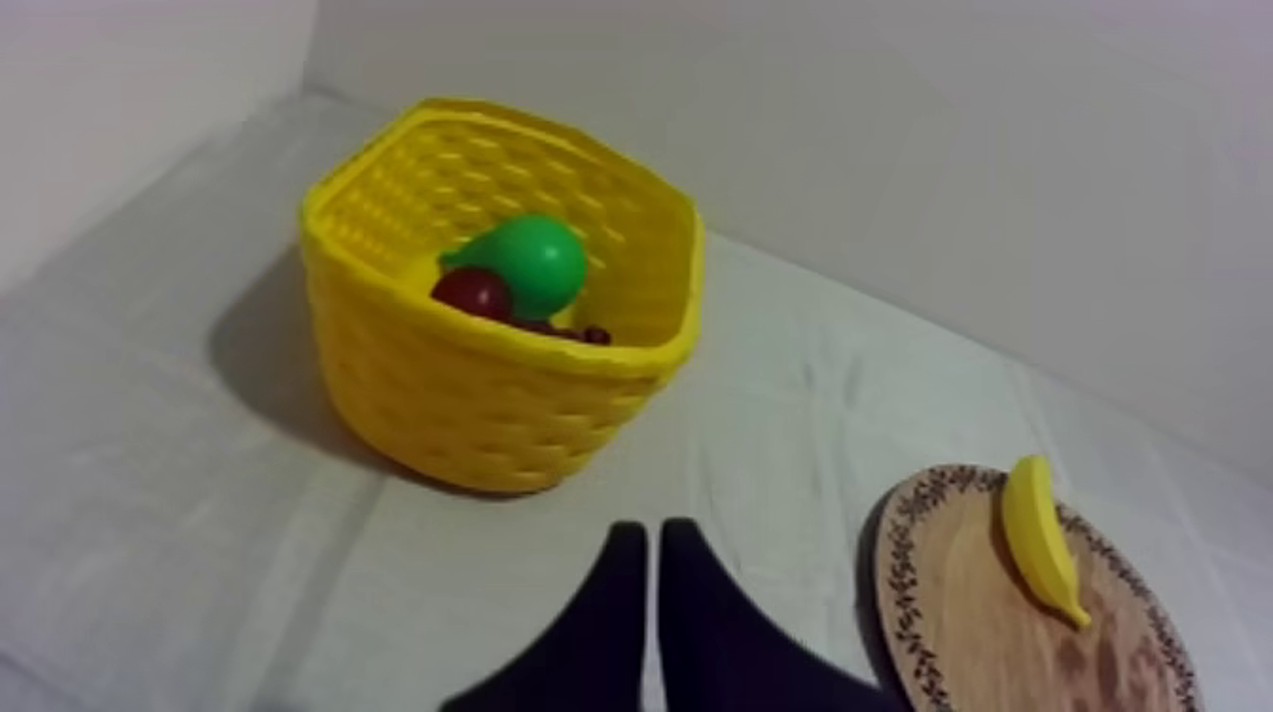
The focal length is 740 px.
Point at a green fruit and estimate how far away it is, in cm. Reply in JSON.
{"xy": [533, 250], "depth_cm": 42.1}
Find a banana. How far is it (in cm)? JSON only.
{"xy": [1031, 527], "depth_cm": 42.1}
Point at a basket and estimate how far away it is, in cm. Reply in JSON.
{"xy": [487, 402], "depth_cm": 29.2}
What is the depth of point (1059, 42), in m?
0.53
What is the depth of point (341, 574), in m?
0.28
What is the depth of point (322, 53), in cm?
63.9
